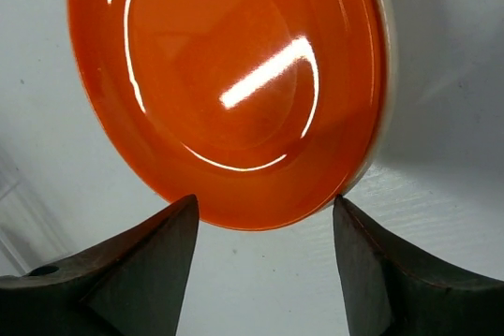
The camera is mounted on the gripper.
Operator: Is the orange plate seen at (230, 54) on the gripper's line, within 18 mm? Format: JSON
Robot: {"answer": false}
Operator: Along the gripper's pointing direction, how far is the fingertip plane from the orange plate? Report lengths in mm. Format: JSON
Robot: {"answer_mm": 55}
